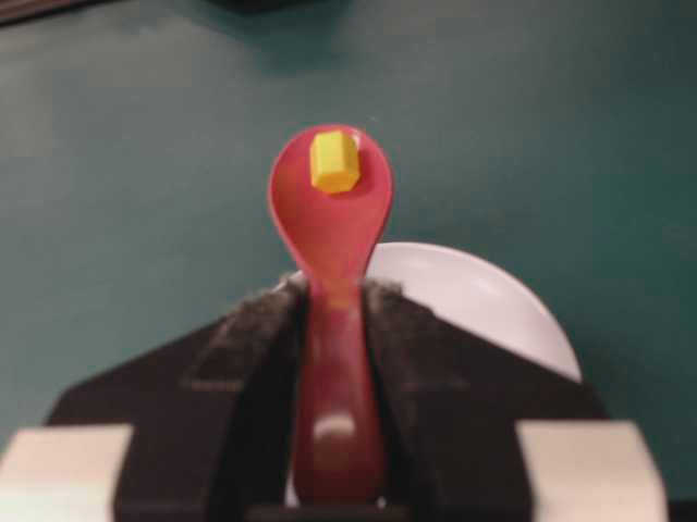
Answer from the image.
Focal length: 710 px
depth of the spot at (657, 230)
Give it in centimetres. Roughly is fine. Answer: 39 centimetres
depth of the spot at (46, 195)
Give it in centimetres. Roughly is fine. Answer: 48 centimetres
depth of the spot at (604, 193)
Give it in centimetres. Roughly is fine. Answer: 41 centimetres
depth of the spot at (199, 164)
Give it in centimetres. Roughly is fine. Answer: 47 centimetres
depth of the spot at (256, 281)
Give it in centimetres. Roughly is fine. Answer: 41 centimetres
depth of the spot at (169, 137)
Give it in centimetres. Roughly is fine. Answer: 49 centimetres
